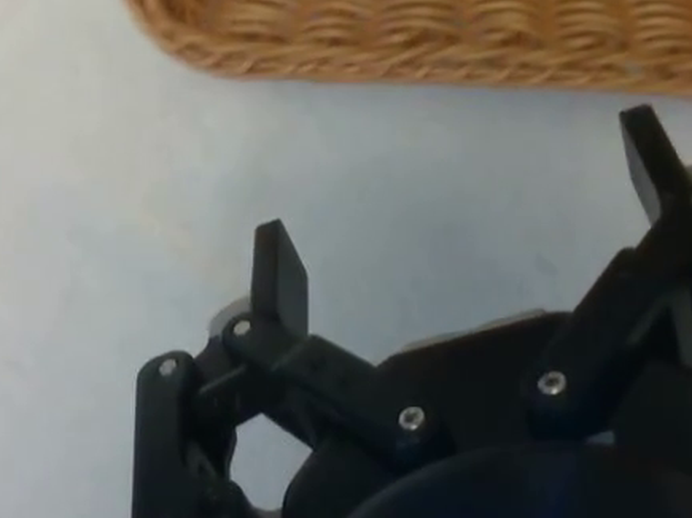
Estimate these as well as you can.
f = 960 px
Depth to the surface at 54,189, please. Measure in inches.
roughly 16.4 in
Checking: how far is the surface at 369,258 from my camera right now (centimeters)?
roughly 42.3 cm
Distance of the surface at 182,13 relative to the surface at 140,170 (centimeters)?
roughly 10.9 cm
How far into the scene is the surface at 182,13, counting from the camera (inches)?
roughly 12.3 in
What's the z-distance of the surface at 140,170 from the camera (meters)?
roughly 0.408 m
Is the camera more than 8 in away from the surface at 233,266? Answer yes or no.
yes
